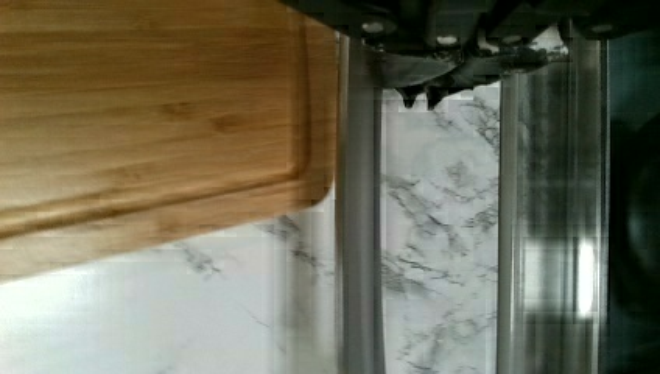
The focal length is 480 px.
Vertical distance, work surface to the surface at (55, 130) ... 2.0 cm
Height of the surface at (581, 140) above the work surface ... 4.0 cm
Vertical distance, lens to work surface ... 21.8 cm
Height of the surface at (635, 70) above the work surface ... 4.1 cm
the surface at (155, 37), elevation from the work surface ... 2.1 cm
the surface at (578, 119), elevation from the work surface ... 3.8 cm
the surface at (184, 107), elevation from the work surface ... 2.1 cm
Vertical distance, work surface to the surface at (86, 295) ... 0.0 cm
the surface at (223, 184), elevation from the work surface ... 2.0 cm
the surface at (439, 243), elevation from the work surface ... 0.0 cm
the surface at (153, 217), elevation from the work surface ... 2.0 cm
